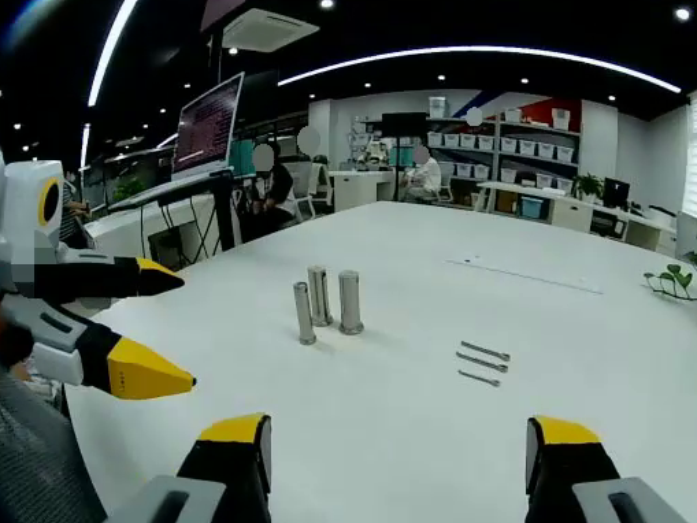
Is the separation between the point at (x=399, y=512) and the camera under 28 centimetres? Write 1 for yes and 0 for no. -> 1
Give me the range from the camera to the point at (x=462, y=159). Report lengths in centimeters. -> Roughly 462 centimetres.
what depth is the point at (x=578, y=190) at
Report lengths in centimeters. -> It's about 233 centimetres away.
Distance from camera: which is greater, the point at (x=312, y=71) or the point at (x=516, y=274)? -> That's the point at (x=312, y=71).
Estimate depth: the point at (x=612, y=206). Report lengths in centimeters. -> It's about 218 centimetres away.
